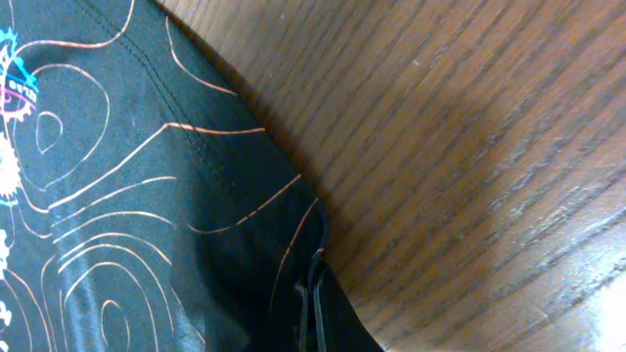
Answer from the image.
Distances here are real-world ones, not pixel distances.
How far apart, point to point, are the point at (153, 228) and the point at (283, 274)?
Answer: 0.059 m.
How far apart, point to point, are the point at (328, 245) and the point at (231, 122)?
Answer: 0.048 m.
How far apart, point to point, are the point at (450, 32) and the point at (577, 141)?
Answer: 0.035 m.
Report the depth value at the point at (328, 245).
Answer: 0.094 m.
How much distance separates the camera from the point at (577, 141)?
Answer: 0.065 m.
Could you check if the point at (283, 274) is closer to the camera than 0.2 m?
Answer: Yes.
